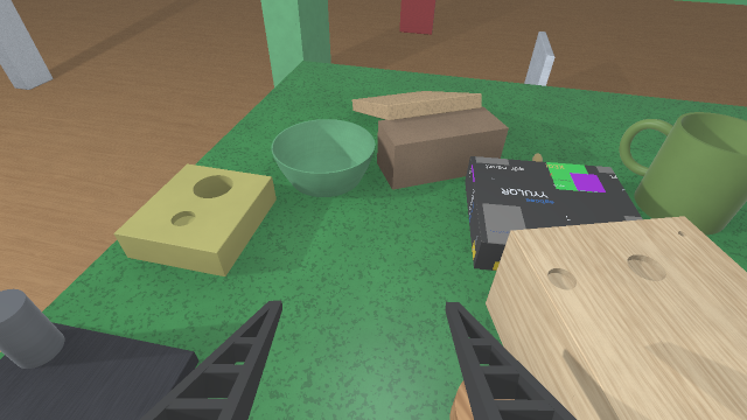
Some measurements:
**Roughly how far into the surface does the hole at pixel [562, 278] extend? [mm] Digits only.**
4

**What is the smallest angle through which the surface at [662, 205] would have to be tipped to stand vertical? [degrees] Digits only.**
0

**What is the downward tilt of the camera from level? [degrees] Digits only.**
41

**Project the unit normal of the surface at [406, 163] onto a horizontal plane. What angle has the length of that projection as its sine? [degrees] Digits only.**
90

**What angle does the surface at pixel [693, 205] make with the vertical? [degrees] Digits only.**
0

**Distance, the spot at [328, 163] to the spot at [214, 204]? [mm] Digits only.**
140

